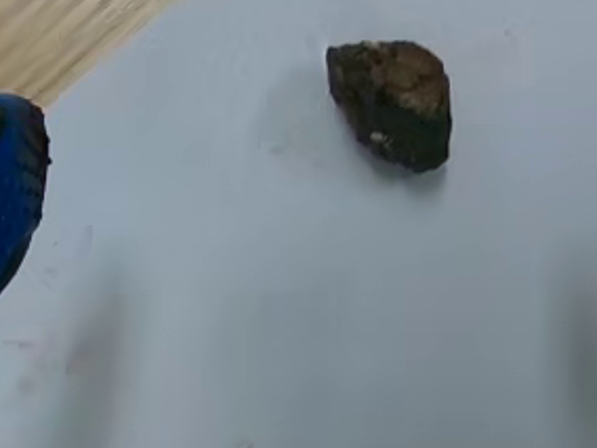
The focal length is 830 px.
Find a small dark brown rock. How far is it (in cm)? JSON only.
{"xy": [387, 99], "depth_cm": 14.5}
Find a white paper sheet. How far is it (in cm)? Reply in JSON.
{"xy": [282, 400], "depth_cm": 15.7}
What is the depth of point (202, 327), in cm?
15.8
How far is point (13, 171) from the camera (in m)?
0.101
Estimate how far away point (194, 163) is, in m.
0.162
